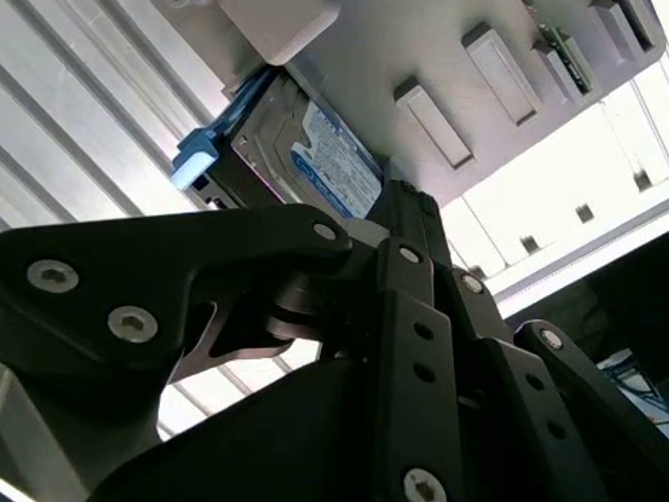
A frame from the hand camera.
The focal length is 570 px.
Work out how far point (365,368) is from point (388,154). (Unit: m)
0.258 metres
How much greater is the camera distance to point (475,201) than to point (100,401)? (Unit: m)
0.281 metres
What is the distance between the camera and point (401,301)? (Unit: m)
0.098 metres
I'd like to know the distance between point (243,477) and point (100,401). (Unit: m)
0.023 metres
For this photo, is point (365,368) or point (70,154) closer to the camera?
point (365,368)
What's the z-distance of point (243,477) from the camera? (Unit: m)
0.066 metres
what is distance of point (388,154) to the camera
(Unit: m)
0.334 metres
